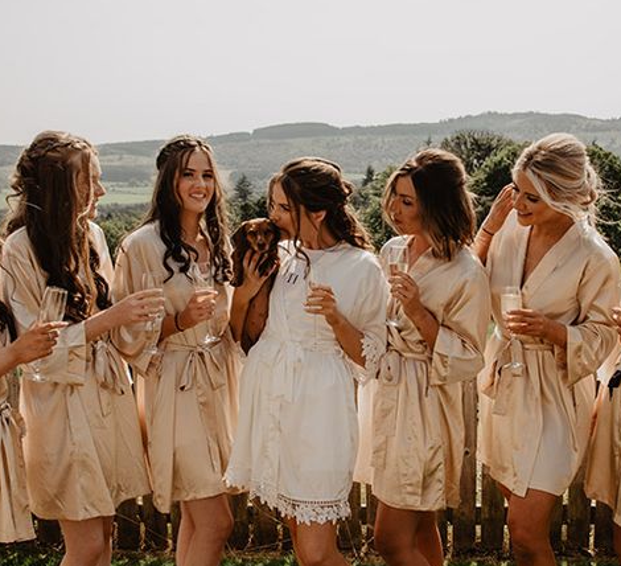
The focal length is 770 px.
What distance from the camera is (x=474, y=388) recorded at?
5733 millimetres

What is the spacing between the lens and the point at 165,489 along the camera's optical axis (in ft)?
13.5

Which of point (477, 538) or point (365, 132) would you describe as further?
point (365, 132)

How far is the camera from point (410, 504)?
3.97 metres

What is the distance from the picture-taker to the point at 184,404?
4.12 metres

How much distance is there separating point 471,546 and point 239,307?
292 centimetres

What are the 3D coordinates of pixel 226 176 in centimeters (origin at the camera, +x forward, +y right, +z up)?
(430, -46, 59)

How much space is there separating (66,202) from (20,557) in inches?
130

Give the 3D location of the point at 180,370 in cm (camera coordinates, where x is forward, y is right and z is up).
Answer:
(413, -70, -47)

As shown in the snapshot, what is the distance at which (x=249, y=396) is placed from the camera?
13.0 feet

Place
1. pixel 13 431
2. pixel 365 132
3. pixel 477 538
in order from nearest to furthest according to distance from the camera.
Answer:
pixel 13 431 < pixel 477 538 < pixel 365 132

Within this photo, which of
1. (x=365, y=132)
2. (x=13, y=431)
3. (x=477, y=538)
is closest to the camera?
(x=13, y=431)

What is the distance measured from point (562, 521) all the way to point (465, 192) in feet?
10.1

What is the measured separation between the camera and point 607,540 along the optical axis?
557 centimetres

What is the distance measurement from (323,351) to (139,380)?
4.06 ft

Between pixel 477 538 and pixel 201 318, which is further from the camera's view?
pixel 477 538

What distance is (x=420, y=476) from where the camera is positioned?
3950mm

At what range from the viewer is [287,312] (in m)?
3.87

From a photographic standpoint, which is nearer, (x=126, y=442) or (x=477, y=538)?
(x=126, y=442)

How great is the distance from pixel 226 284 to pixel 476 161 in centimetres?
3595

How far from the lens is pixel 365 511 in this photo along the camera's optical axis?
19.2ft

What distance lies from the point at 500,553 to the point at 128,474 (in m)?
3.02

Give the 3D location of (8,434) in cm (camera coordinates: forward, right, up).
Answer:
(363, -142, -71)
